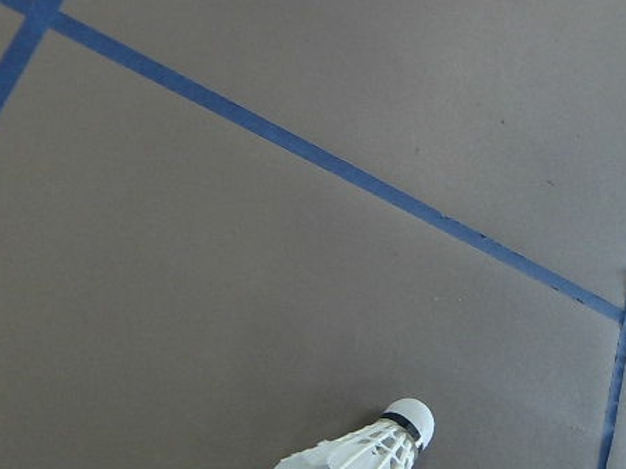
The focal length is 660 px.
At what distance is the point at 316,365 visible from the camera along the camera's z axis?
0.342 m

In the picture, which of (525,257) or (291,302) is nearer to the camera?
(291,302)

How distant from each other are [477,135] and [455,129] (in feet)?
0.058

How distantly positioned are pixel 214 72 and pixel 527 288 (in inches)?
9.11

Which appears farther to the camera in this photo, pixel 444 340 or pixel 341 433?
pixel 444 340

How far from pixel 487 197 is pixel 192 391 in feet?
0.700

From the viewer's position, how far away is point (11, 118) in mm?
295

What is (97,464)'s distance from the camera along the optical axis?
0.957 ft

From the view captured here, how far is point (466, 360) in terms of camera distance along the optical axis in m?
0.384

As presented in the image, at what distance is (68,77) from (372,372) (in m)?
0.211

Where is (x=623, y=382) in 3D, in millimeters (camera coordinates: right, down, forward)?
(209, 100, 438)

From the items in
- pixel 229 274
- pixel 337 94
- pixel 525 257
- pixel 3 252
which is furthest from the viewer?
pixel 525 257

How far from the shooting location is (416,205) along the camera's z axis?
0.383m

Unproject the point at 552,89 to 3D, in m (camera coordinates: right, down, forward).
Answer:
(0.166, -0.101, 0.448)

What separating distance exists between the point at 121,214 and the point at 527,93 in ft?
0.912

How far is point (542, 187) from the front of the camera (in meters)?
0.431

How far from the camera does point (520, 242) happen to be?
1.363 ft

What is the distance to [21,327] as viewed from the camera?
0.286 metres

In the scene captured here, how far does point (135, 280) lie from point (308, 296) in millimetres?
88

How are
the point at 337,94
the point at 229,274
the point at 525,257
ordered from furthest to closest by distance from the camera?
1. the point at 525,257
2. the point at 337,94
3. the point at 229,274

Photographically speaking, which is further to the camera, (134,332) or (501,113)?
(501,113)

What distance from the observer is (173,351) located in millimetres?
312

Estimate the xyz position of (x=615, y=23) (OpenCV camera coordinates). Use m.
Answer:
(0.231, -0.161, 0.488)
